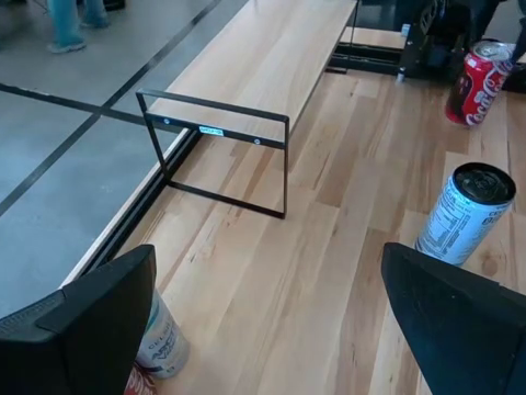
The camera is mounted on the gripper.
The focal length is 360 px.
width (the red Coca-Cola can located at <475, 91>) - 6.3 cm
